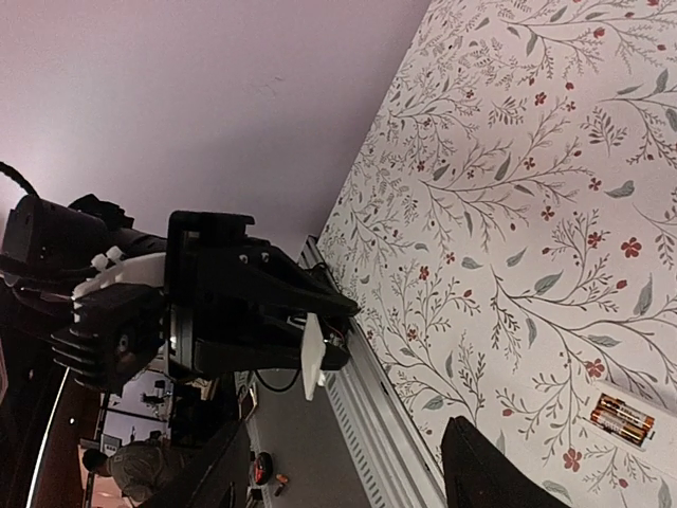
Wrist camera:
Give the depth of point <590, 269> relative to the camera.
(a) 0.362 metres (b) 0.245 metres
b
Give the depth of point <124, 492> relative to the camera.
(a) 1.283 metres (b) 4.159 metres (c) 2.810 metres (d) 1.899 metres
d
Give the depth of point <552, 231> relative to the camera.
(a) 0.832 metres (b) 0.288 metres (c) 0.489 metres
b
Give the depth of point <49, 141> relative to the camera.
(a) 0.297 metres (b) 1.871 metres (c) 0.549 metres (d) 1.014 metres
c
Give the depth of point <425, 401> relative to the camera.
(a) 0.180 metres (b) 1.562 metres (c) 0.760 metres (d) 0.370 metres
d
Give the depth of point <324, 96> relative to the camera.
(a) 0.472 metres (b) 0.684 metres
b
